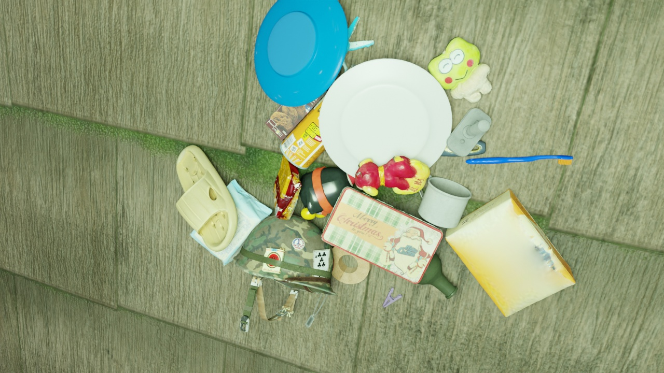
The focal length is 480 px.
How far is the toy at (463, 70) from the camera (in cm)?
84.3
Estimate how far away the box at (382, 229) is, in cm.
88.9
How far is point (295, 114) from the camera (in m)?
0.942
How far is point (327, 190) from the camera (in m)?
0.903
